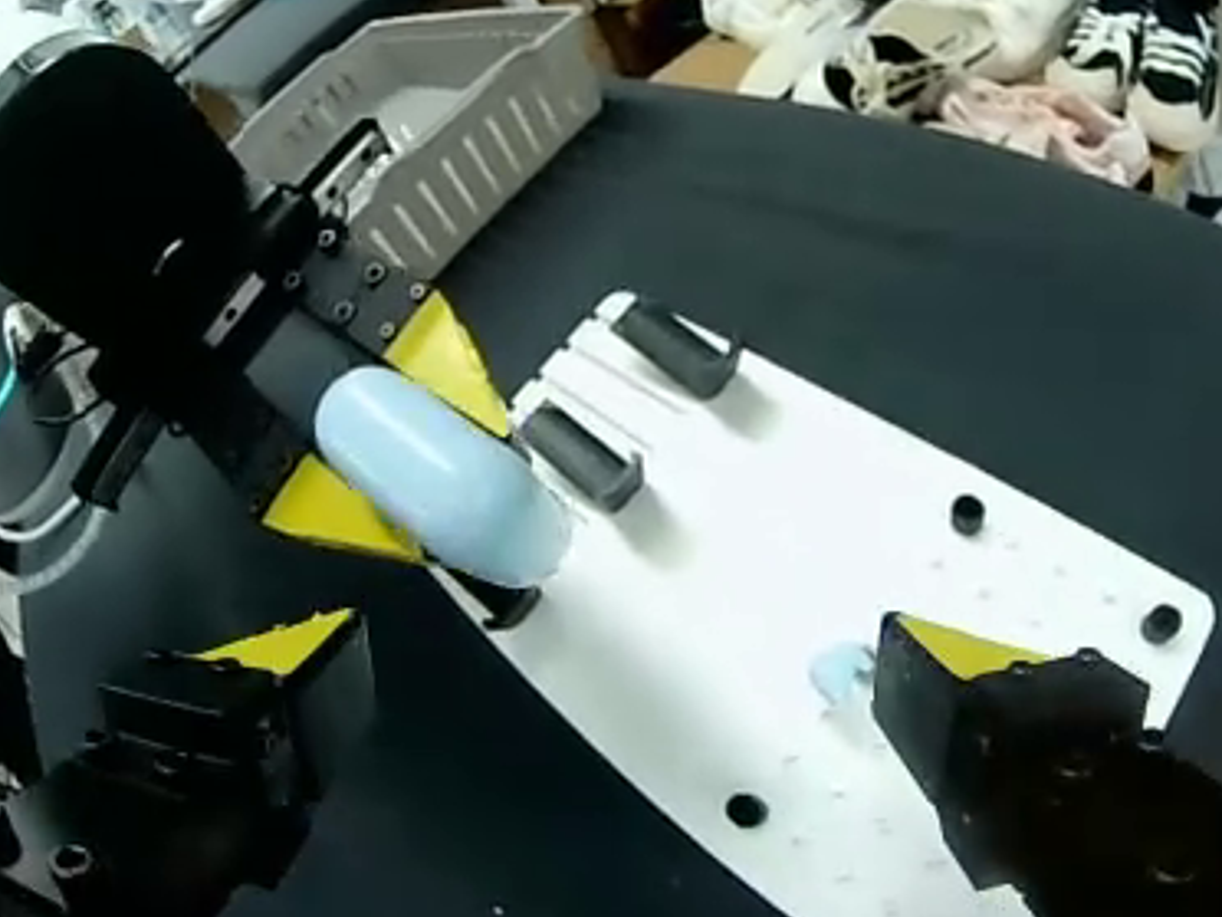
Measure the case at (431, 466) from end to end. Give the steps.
True size: about 5.8 cm
Endpoints: (337, 378), (550, 577)
Apparent size = sqrt((550 - 337)^2 + (577 - 378)^2) = 291 px
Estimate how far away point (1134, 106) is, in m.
0.54
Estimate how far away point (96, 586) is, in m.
0.40
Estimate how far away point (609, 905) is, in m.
0.19
